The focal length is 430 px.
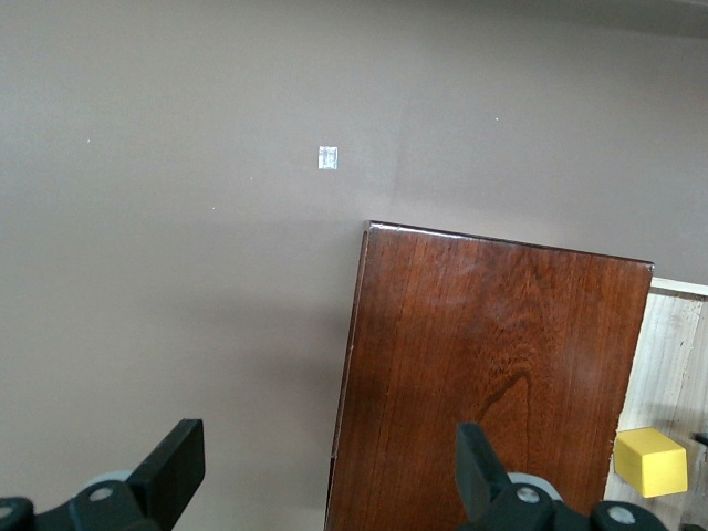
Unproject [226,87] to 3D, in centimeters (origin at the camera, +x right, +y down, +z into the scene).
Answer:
(-17.1, -23.8, 55.6)

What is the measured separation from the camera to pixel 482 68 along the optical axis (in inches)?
22.01

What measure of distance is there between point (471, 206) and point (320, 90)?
0.25 meters

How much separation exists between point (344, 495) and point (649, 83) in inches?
24.87

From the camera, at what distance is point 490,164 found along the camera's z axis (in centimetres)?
57.3

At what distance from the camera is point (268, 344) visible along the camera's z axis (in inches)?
23.31

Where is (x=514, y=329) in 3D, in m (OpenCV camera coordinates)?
(0.141, 0.052, 0.382)

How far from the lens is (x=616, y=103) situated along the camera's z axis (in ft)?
1.86

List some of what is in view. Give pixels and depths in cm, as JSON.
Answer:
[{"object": "block", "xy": [652, 461], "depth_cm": 44.5}, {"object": "box", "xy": [488, 377], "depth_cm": 38.6}]

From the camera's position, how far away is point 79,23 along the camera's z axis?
543 millimetres

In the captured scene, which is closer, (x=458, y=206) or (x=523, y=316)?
(x=523, y=316)

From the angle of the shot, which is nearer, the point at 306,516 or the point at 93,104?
the point at 93,104

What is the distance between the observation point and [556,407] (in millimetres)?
391

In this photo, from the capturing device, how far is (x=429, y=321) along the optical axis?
1.245 ft

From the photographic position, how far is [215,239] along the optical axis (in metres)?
0.58

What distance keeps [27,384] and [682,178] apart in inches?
37.28

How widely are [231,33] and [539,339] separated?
517 millimetres
